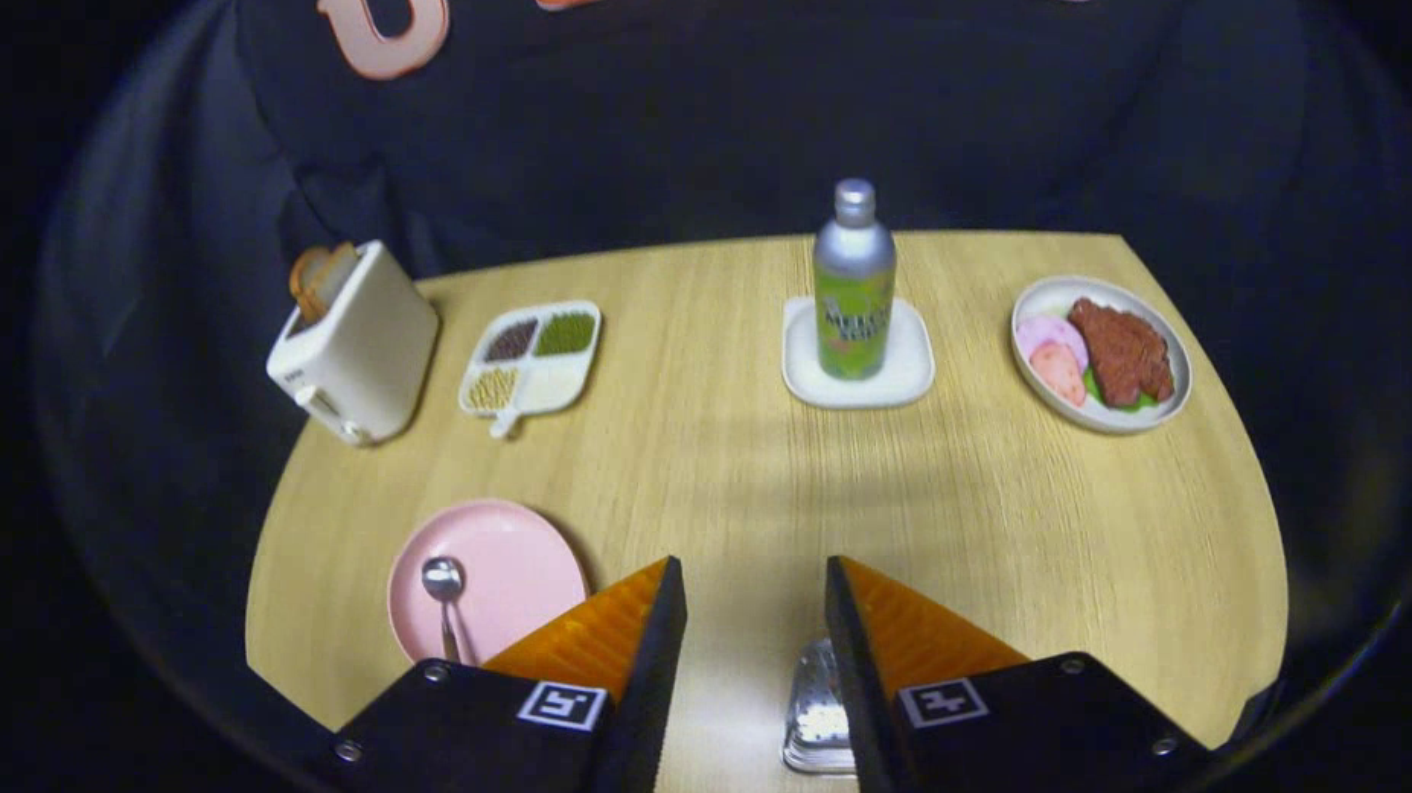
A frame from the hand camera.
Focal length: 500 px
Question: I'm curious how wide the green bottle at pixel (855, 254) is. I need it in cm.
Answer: roughly 5.6 cm

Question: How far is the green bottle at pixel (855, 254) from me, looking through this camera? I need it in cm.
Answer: roughly 32.5 cm

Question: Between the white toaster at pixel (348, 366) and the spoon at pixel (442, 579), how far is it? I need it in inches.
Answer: roughly 10.3 in

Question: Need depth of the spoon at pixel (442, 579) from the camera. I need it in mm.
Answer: roughly 326 mm

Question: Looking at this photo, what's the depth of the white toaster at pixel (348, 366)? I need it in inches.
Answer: roughly 15.0 in

